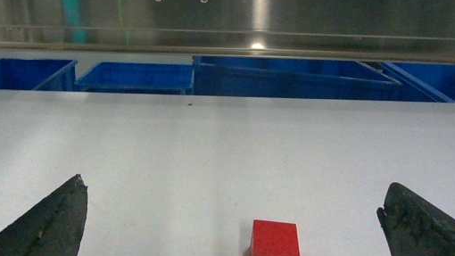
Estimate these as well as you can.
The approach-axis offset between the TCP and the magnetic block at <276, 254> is 10 centimeters.
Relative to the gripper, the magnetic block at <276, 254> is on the right.
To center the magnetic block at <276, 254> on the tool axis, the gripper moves 4 centimeters to the right and 16 centimeters down.
